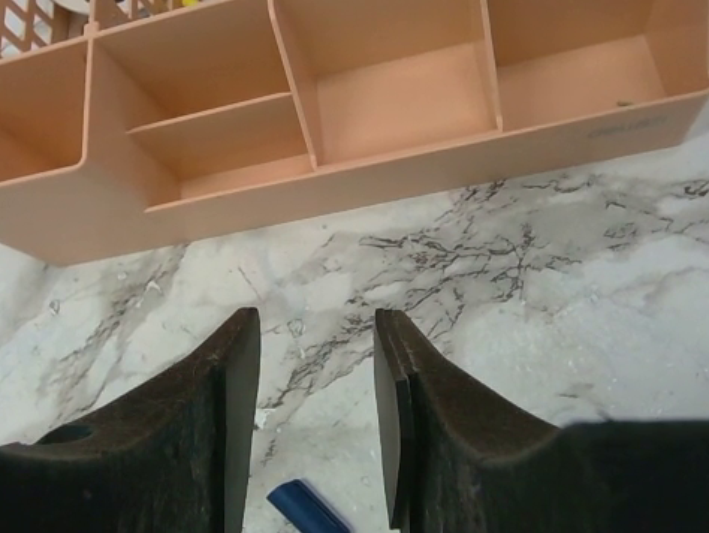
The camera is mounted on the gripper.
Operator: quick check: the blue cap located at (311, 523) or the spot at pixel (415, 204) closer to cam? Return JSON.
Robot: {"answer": "blue cap located at (311, 523)"}
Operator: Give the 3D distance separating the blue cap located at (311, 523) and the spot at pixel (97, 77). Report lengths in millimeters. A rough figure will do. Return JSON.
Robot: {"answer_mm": 203}
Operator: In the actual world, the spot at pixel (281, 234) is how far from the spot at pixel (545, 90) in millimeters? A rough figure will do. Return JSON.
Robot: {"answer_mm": 146}
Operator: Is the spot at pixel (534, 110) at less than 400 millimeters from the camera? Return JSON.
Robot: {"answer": true}
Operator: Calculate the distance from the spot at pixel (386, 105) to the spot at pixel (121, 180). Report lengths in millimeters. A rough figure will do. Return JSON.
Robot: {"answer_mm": 122}
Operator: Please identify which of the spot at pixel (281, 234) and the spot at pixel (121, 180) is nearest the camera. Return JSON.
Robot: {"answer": "spot at pixel (121, 180)"}
